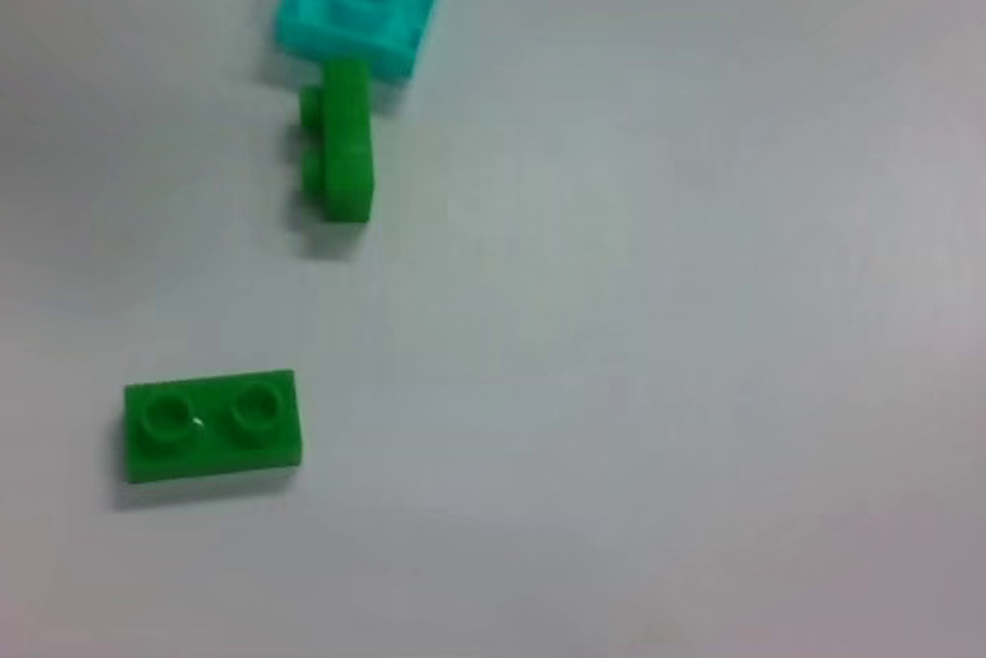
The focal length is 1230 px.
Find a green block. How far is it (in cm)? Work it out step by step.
Pixel: (235, 424)
Edge pixels: (126, 435), (299, 416)
Apparent size = √((299 - 126)² + (435 - 416)²) = 174 px
True size ≈ 3.1 cm
Distance from the camera = focal length × true size / apparent size = 1230 × 3.1 / 174 = 21.9 cm
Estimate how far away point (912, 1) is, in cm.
29.0
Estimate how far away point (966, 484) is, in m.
0.235
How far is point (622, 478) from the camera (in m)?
0.231
